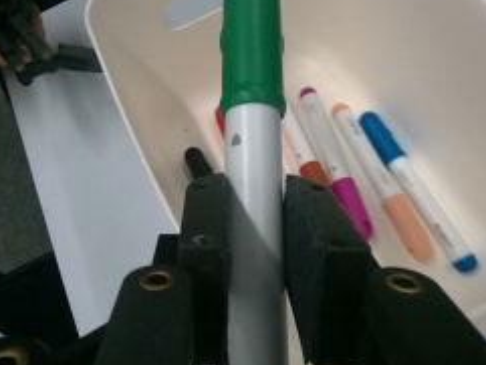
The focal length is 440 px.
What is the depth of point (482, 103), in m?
0.243
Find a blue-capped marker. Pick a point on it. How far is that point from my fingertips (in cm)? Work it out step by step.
Where the fingertips would meet: at (246, 203), depth ≈ 11.2 cm
Blue-capped marker: at (448, 236), depth ≈ 28.7 cm
Forward = object depth − fingertip depth = 28.7 − 11.2 = 17.5 cm
Right of the fingertips ≈ 14.7 cm
Down from the fingertips ≈ 3.3 cm
Straight-line distance = √(forward² + right² + down²) = √(17.5² + 14.7² + 3.3²) = 23.1 cm
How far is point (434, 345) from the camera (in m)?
0.055
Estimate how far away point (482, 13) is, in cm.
21.3
